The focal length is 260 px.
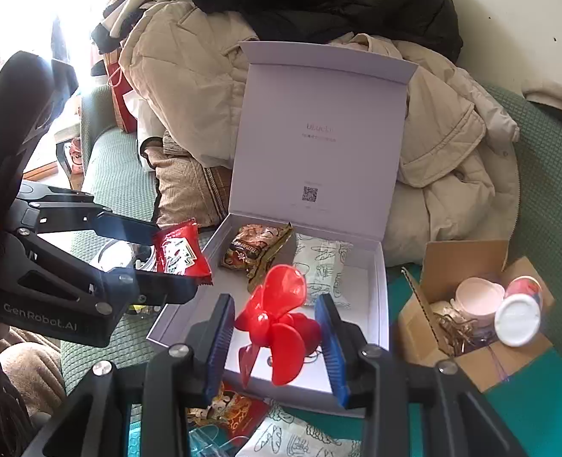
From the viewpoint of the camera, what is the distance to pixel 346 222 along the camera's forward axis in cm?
34.8

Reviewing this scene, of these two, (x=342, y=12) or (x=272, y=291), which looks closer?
(x=272, y=291)

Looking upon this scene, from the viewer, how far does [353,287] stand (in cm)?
34.5

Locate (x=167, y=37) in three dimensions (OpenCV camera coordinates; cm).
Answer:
(-16.7, -28.7, 28.8)

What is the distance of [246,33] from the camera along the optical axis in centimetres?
35.2

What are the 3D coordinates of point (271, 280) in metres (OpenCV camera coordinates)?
(-0.004, 0.021, 0.105)

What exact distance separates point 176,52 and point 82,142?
2.585 ft

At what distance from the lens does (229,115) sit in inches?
13.42

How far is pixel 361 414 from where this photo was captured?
202mm

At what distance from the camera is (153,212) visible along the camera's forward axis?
0.429 metres

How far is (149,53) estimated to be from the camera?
281 millimetres

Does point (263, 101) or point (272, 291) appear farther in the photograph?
point (263, 101)

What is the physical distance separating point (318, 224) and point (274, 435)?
26.3 cm

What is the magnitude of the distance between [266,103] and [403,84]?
19.2 cm

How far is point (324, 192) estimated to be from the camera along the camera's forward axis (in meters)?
0.344

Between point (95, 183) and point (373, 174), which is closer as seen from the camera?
point (373, 174)

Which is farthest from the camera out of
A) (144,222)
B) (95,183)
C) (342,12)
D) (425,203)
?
(95,183)

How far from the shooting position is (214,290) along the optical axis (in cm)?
32.8

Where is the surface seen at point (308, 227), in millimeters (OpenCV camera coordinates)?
(38, -1, 359)

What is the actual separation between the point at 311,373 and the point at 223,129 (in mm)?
325

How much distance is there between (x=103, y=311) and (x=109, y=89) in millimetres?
1192

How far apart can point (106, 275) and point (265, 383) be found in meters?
0.156

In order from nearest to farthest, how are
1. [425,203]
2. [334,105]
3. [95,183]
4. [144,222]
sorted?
[144,222]
[334,105]
[425,203]
[95,183]
